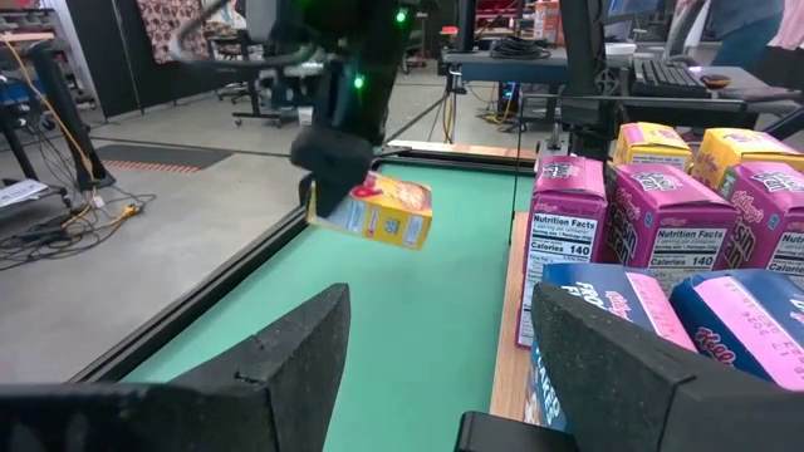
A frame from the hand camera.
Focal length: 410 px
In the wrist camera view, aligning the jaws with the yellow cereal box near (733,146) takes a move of 230mm right and 12mm up.
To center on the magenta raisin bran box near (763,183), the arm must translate right.
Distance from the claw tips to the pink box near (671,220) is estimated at 165mm.
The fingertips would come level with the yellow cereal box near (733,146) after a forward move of 203mm.
